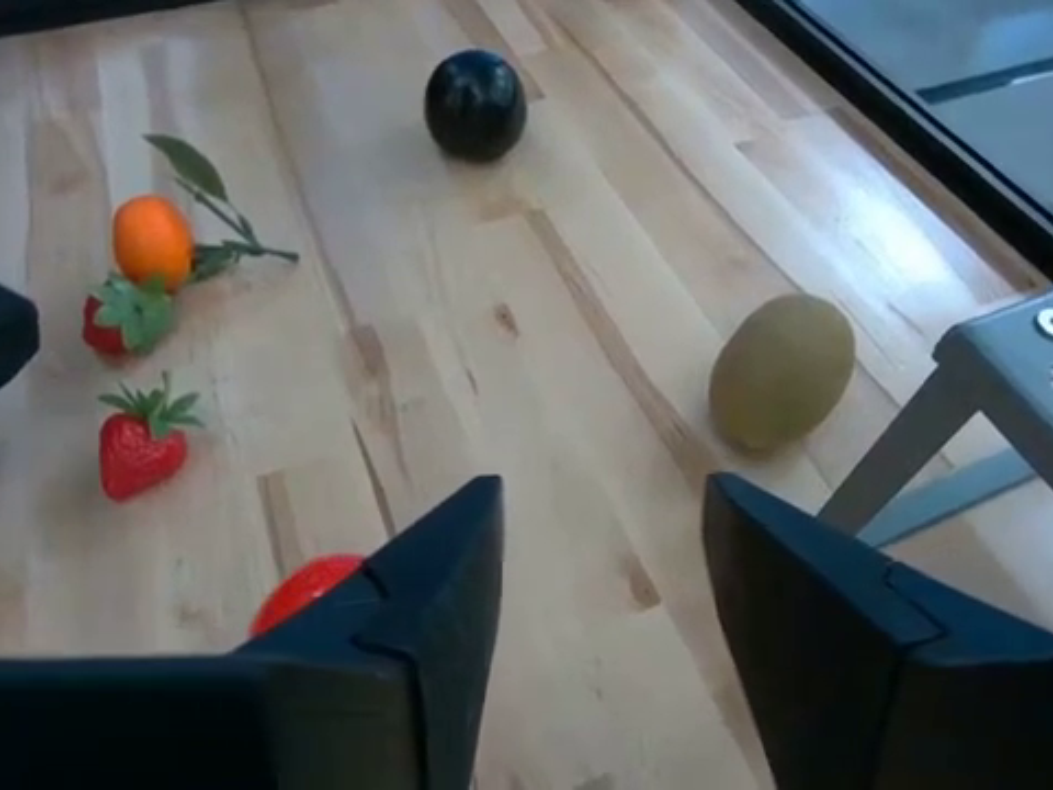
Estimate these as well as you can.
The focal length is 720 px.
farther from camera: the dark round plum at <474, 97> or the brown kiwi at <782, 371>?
the dark round plum
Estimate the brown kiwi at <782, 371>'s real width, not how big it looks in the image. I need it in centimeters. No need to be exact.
5 centimeters
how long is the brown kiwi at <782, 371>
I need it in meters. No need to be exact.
0.07 meters
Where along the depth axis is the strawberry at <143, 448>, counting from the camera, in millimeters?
275 millimeters
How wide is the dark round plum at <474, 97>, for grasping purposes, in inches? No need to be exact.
2 inches
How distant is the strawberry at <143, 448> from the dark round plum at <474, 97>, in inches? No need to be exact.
10 inches
